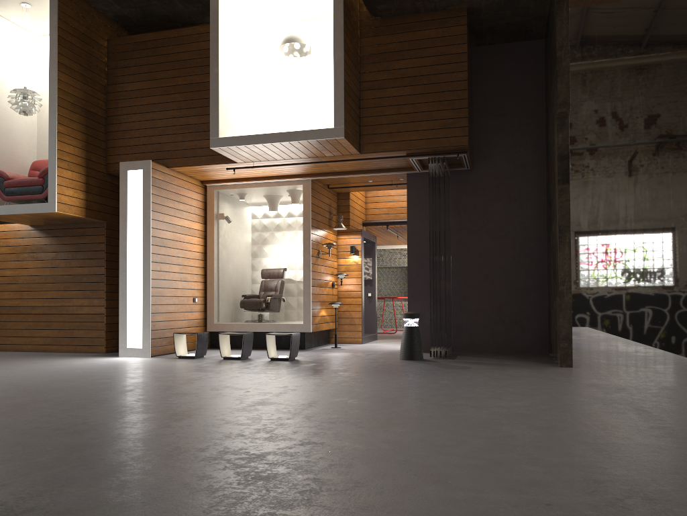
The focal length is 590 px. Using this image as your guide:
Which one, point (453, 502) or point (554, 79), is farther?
point (554, 79)

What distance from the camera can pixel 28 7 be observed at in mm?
9541

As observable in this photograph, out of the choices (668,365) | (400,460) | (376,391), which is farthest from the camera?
(668,365)

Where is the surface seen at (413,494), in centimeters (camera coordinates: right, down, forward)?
(30, 90, 259)

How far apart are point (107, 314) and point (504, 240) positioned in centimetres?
676

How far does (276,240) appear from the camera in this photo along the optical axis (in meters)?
12.4

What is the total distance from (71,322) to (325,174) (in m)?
5.06

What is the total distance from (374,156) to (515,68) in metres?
2.90

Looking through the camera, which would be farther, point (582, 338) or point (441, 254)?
point (582, 338)

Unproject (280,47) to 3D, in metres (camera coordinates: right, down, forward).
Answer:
(-0.96, -3.67, 9.08)

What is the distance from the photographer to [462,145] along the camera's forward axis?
8.55m

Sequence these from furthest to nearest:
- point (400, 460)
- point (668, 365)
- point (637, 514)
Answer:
1. point (668, 365)
2. point (400, 460)
3. point (637, 514)

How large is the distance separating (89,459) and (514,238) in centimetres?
787

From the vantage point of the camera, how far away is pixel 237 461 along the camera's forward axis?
3.15 meters

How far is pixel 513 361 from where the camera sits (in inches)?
330

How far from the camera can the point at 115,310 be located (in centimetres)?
1027

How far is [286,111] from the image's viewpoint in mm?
10090

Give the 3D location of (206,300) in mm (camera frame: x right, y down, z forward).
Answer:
(-2527, 239, 11000)

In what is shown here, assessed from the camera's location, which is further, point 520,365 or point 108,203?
point 108,203

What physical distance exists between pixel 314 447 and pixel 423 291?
683 centimetres

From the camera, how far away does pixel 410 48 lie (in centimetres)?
875

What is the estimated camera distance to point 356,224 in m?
12.6

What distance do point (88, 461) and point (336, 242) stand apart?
30.2 ft
